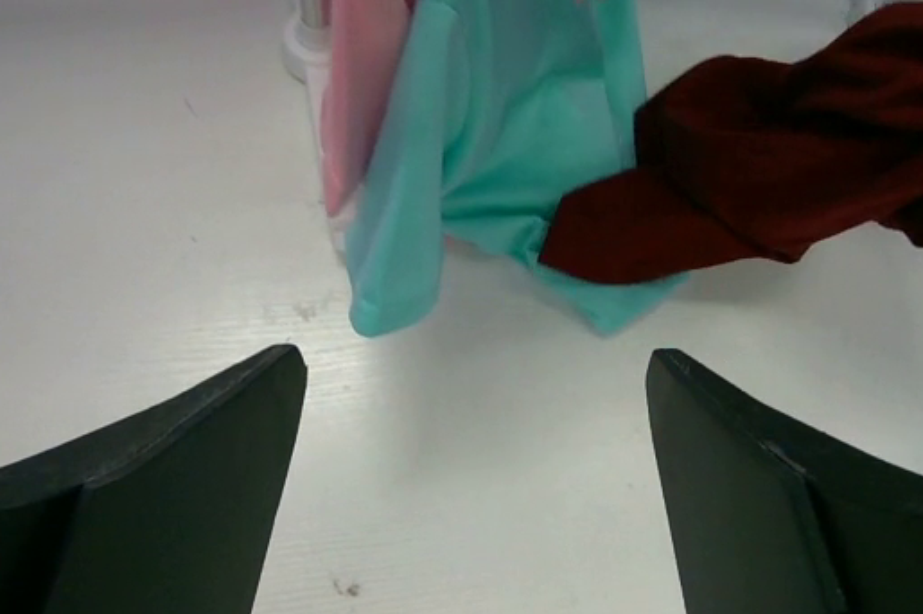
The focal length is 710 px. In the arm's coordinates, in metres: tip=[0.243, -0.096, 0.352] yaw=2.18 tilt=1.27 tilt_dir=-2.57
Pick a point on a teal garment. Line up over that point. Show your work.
Teal garment: at (518, 88)
Spot straight below the gripper: (421, 501)
Error right in the image ≈ 0.050 m
Error up in the image ≈ 0.262 m
Image right, in the arm's axes = (cos(yaw), sin(yaw)) = (cos(2.18), sin(2.18)) = (-0.572, 0.820)
Image up, in the arm's axes = (-sin(yaw), cos(yaw)) = (-0.820, -0.572)
Move = error right × image right + error up × image up = 0.050 × (-0.572, 0.820) + 0.262 × (-0.820, -0.572) = (-0.243, -0.109) m
Goal = tip + move = (0.243, -0.096) + (-0.243, -0.109) = (0.000, -0.205) m
Length of the move = √((-0.243)² + (-0.109)²) = 0.266 m
Already lined up (within 0.02 m)? 0.266 ≥ 0.02, so no
